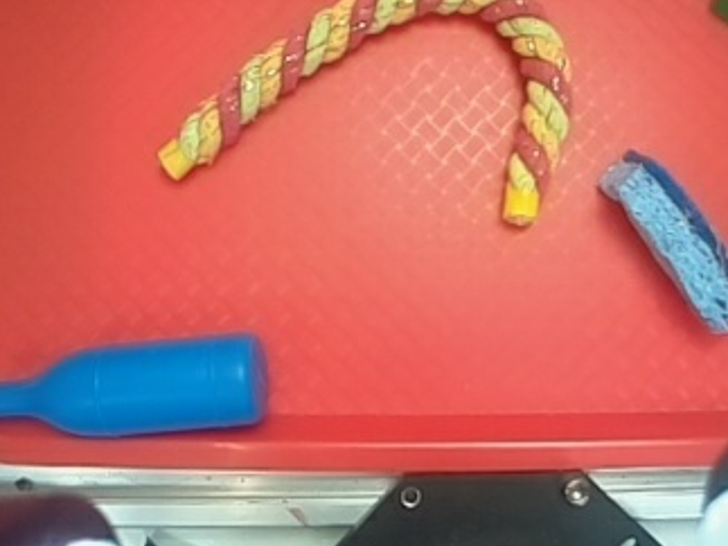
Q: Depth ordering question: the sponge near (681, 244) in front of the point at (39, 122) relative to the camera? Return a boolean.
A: true
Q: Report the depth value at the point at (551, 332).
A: approx. 0.286m
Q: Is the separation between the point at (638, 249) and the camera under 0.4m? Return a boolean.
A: true
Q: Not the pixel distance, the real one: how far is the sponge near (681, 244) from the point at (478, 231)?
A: approx. 0.077m
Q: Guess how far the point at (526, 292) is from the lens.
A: approx. 0.288m
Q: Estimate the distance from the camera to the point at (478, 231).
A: approx. 0.291m
